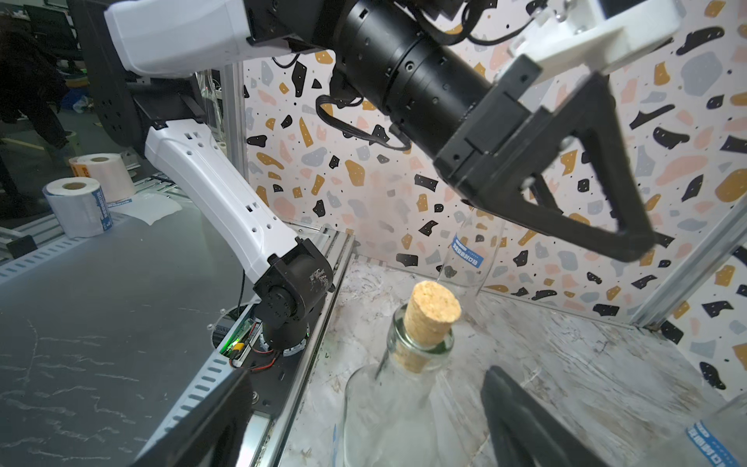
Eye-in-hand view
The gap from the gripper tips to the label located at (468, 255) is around 365 mm.
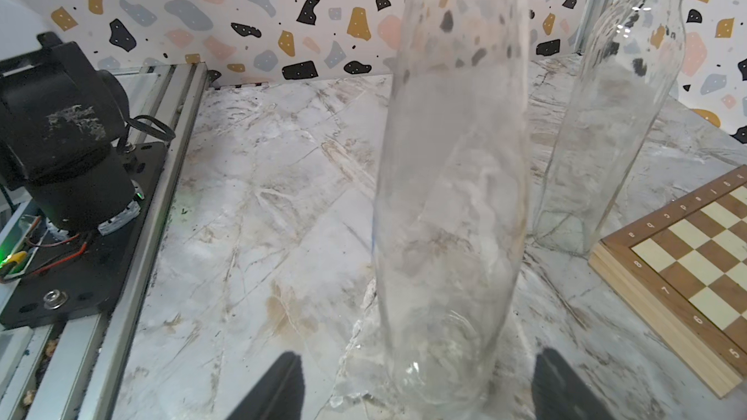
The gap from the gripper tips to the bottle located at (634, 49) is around 233 mm.
